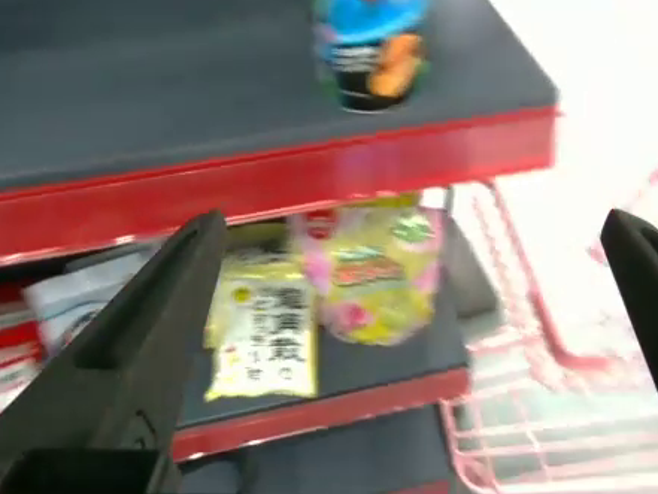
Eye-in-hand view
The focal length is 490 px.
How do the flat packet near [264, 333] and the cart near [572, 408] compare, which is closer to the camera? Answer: the flat packet
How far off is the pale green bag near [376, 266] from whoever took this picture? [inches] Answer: approximately 22.2 inches
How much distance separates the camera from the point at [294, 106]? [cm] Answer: approximately 29.3 centimetres
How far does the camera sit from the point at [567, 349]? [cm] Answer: approximately 42.2 centimetres
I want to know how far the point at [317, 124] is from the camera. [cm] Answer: approximately 28.0 centimetres
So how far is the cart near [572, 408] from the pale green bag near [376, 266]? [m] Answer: approximately 0.673 metres
